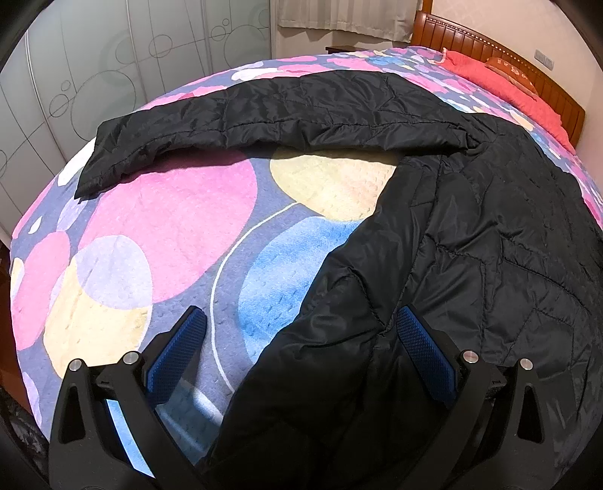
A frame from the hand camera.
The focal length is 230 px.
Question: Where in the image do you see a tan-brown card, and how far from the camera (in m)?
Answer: no tan-brown card in this image

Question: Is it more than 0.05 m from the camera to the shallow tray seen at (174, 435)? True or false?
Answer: shallow tray not found

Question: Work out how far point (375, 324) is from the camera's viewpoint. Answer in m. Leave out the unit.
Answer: 0.096

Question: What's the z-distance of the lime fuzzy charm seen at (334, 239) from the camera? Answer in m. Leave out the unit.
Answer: not in this picture

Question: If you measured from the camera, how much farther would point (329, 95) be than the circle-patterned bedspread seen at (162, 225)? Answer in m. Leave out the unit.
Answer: 0.065

